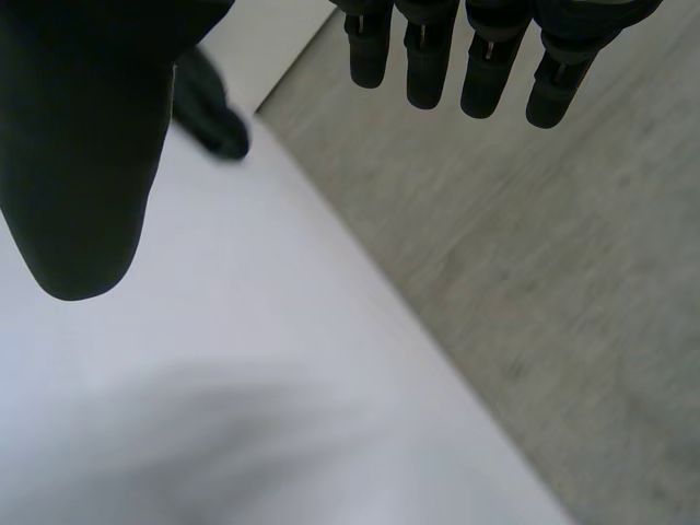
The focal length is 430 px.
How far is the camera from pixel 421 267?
2.355ft

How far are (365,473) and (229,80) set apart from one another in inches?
34.36

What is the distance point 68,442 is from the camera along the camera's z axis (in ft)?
0.599

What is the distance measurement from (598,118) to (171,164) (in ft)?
1.894

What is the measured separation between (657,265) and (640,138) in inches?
6.89

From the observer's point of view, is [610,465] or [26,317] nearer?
[26,317]

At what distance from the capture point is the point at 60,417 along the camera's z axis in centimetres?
18.8

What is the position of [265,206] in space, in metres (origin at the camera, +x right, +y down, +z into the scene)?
(-0.106, -0.069, 0.566)

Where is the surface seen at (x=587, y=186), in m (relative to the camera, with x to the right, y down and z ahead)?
(0.341, -0.102, 0.603)

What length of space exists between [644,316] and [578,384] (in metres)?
0.120

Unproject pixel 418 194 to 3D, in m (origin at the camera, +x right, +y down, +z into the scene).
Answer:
(0.125, -0.112, 0.746)

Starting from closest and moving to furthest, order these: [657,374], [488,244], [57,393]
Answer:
[57,393], [657,374], [488,244]

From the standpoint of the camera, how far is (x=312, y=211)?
724mm

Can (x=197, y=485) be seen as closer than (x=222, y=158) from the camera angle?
Yes

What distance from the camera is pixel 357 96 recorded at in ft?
2.824

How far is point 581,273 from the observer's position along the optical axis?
587 millimetres

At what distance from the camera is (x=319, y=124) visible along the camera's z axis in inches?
35.50

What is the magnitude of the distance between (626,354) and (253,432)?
0.500 metres

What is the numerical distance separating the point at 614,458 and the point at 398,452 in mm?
346

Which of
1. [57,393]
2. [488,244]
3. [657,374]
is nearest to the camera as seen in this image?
[57,393]

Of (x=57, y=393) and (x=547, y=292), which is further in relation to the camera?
(x=547, y=292)

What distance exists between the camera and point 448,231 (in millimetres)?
704

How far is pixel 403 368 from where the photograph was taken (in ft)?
1.648
